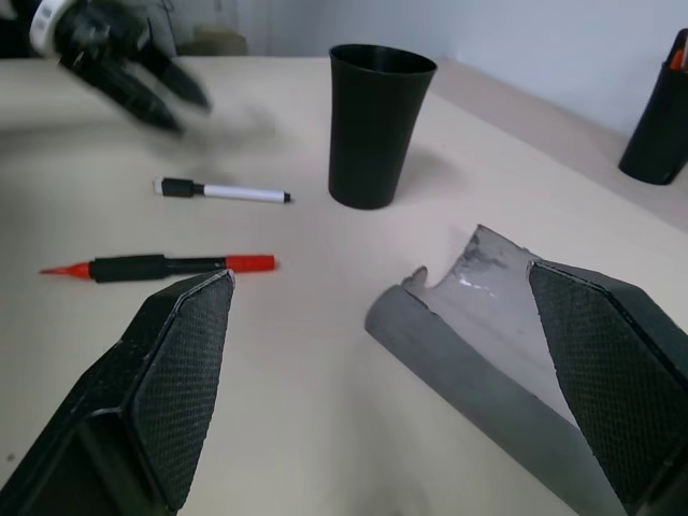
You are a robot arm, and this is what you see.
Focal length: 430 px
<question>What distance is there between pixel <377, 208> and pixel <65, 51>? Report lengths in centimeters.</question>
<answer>25.0 cm</answer>
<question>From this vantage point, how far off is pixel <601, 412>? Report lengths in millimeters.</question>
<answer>73 mm</answer>
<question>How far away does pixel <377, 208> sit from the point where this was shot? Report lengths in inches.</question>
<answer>14.0 in</answer>
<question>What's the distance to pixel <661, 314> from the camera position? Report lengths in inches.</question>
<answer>2.6 in</answer>
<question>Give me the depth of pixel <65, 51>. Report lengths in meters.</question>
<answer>0.283 m</answer>
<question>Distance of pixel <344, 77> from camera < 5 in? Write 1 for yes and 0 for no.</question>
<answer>0</answer>
